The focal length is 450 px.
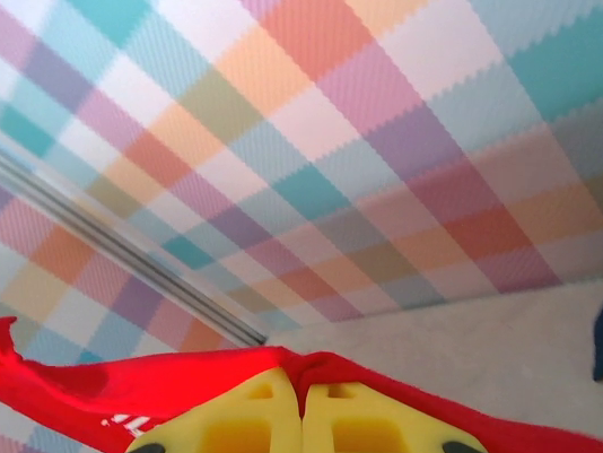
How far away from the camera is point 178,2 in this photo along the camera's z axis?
47.1cm

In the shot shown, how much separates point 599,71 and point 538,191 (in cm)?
15.6

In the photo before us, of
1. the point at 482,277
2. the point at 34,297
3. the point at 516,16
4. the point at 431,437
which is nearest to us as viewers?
the point at 431,437

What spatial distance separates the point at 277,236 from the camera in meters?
0.746

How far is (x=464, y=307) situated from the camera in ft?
2.312

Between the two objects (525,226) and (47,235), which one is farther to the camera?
(47,235)

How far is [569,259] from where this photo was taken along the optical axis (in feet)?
1.937

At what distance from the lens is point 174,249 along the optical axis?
2.894ft

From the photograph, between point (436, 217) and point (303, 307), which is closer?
point (436, 217)

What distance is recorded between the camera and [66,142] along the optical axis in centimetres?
71.7

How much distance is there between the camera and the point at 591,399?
505mm

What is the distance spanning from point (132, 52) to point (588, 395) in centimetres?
67.5

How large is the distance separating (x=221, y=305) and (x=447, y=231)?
0.584 meters

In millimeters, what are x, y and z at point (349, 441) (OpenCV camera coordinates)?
(8, 35, 71)

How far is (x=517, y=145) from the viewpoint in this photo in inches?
19.11

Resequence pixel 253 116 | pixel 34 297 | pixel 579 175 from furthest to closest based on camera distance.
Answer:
pixel 34 297 → pixel 253 116 → pixel 579 175

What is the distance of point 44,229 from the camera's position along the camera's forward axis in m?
0.833

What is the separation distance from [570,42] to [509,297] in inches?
15.16

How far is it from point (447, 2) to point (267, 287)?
24.52 inches

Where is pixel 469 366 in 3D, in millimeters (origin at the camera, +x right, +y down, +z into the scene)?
(240, 201, 636)

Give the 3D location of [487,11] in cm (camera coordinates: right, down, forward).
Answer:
(16.5, -19.0, 39.3)

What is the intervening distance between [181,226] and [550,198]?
59.0 cm

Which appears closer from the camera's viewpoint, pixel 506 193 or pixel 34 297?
pixel 506 193
